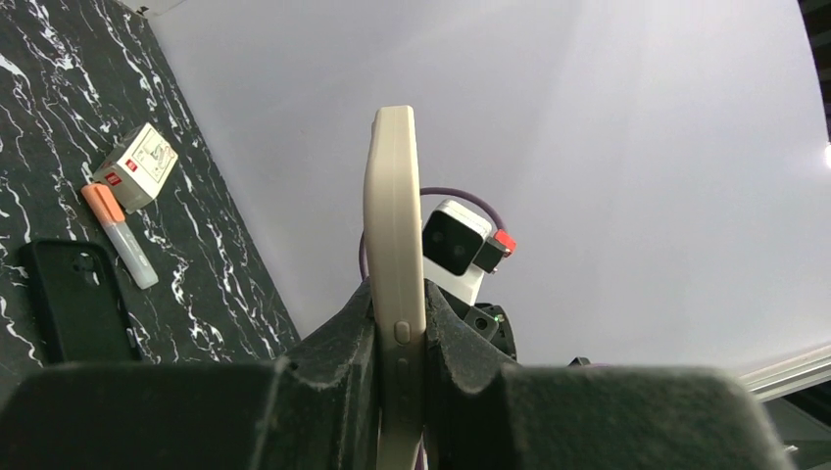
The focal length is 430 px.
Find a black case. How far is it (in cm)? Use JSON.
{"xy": [78, 304], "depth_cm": 36.3}
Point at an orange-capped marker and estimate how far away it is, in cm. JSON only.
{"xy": [118, 235], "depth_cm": 42.9}
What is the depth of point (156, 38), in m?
0.70
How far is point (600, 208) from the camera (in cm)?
72.9
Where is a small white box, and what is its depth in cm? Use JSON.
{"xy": [142, 162], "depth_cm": 47.7}
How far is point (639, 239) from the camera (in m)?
0.73
